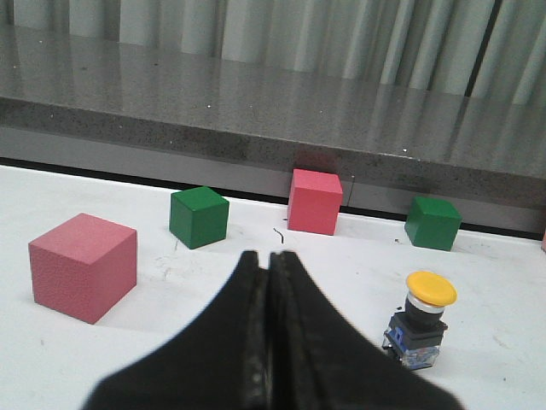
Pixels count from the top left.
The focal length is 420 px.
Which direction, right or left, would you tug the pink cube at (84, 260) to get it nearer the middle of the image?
right

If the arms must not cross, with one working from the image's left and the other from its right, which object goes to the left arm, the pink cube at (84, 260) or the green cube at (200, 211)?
the pink cube

